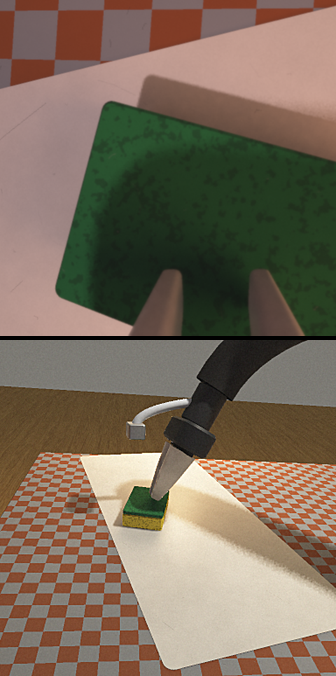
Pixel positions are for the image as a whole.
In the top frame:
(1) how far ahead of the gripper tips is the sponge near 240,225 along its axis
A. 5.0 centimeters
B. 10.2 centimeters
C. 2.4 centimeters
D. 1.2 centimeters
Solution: D. 1.2 centimeters
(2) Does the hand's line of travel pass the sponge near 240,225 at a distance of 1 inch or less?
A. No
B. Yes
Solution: B. Yes
